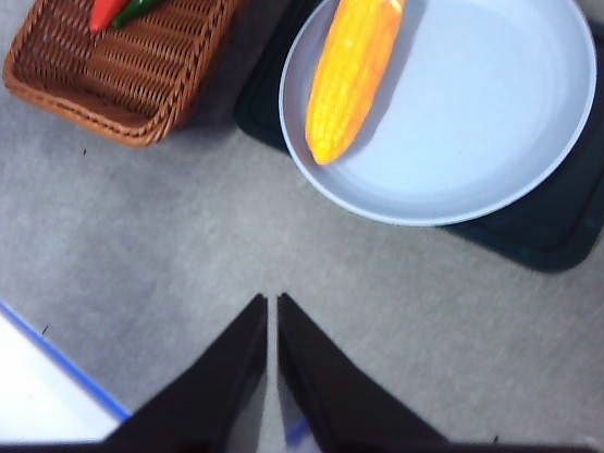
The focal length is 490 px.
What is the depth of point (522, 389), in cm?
28.7
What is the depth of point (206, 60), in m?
0.362
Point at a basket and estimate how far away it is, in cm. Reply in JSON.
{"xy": [126, 83], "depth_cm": 44.7}
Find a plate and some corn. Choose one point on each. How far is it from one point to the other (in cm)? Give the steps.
Plate: pixel (482, 105), depth: about 33.0 cm
Corn: pixel (354, 60), depth: about 32.7 cm
Gap across the image: about 9.1 cm
Depth gap = 33.0 - 32.7 = 0.3 cm
Distance = sqrt(gap across the image^2 + depth gap^2) = sqrt(9.1^2 + 0.3^2) = 9.1 cm
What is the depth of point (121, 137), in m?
0.362
